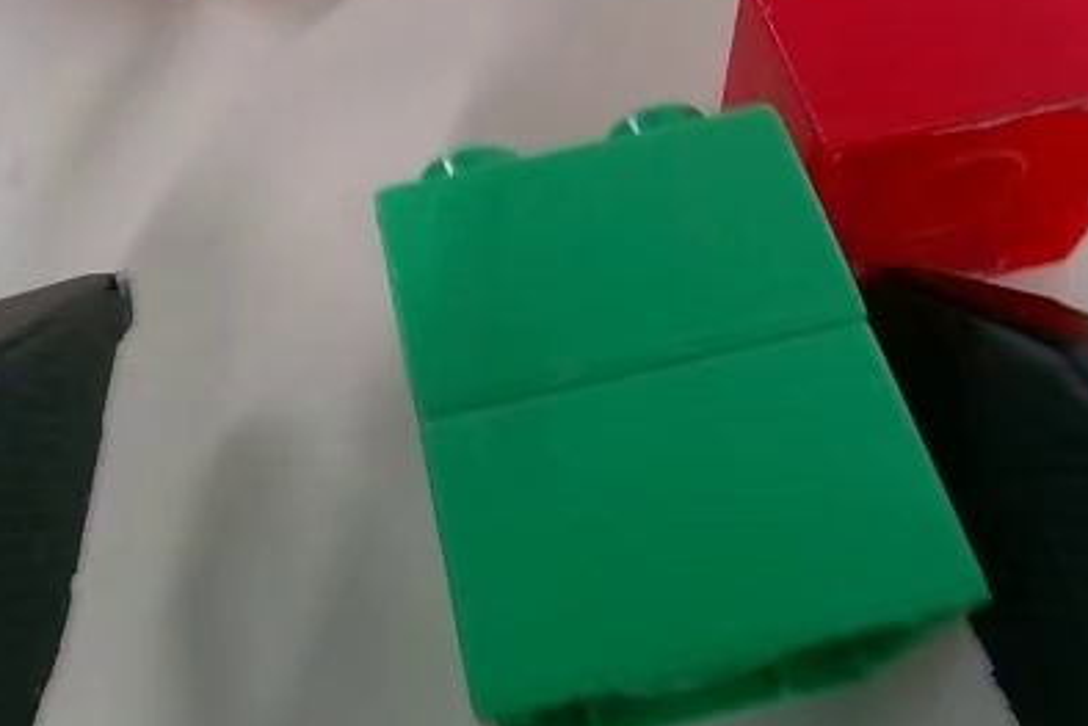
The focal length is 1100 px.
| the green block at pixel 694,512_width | 3.2 centimeters |
